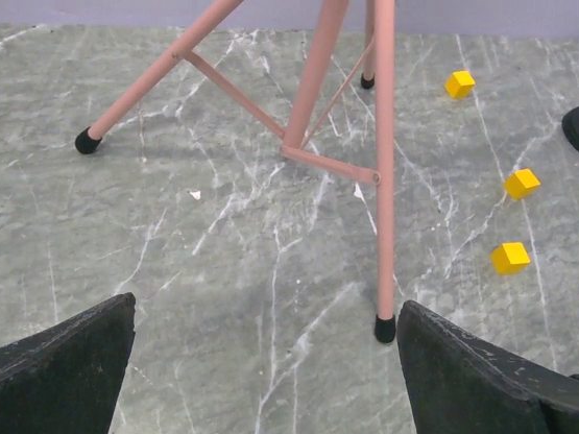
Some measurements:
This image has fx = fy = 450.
In the photo, the tripod stand at column 378, row 57 is found to the right of the gripper.
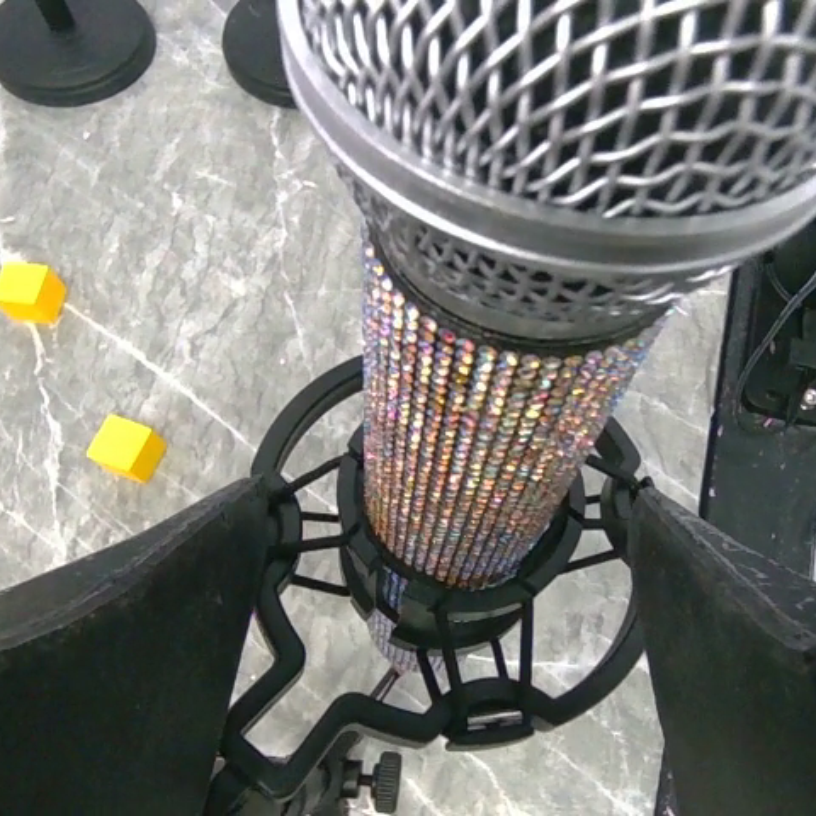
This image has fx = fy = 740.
In the photo, the glittery microphone at column 616, row 152 is found to the right of the gripper.
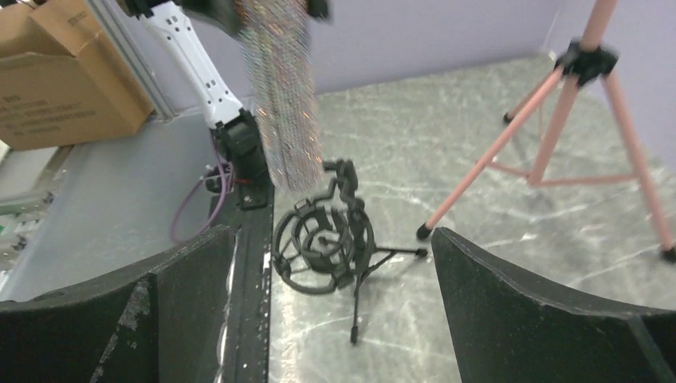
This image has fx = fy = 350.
In the photo, the glittery microphone at column 273, row 35 is found to the left of the gripper.
